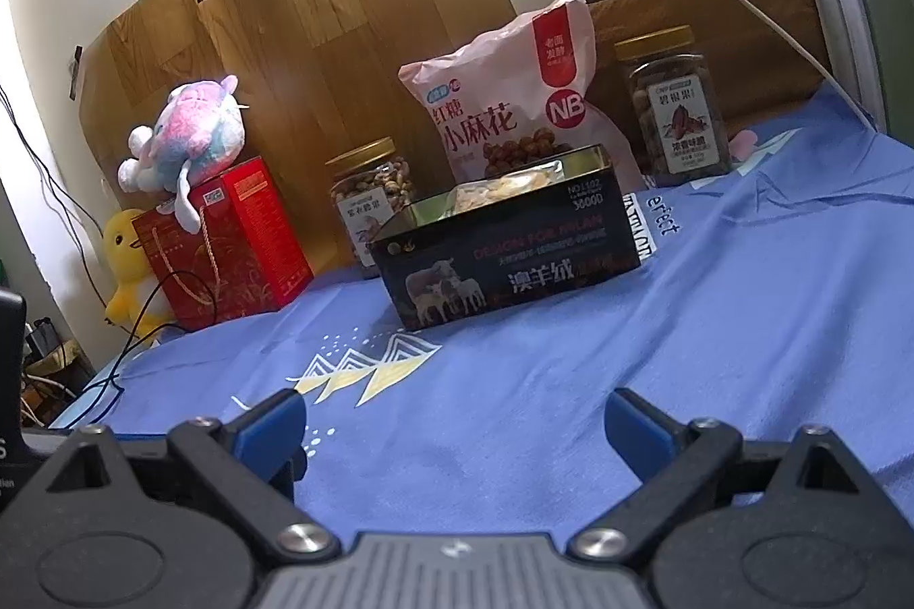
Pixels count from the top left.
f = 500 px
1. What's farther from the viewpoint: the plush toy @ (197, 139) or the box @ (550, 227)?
My answer is the plush toy.
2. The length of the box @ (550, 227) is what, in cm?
20.2 cm or so.
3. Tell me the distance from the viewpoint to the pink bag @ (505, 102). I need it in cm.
Estimated at 53.9 cm.
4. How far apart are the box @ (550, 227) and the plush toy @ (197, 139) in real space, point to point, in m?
Somewhere around 0.459 m.
